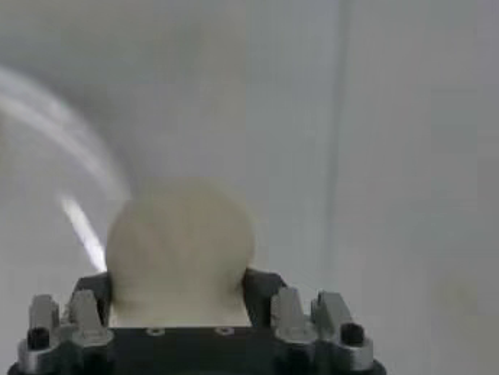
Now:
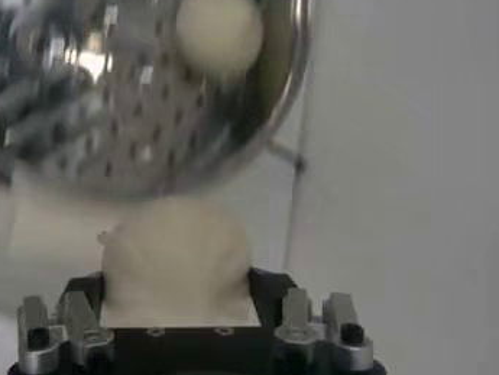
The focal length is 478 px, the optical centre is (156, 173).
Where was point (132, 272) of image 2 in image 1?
moved
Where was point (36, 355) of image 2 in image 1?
on the gripper
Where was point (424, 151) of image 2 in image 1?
out of view
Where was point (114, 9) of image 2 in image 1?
out of view
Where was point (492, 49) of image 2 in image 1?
out of view
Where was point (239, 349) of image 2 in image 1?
on the gripper
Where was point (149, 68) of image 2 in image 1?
out of view
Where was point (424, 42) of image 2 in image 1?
out of view
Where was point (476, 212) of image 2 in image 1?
out of view
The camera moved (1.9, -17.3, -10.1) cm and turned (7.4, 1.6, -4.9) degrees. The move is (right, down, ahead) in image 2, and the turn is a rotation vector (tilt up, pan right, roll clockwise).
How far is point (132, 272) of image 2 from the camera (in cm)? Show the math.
Match in image 1: it moved, so can't triangulate
Depth ≈ 21.3 cm
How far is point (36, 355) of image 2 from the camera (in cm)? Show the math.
Match in image 1: it moves with the camera, so can't triangulate
Depth ≈ 14.3 cm
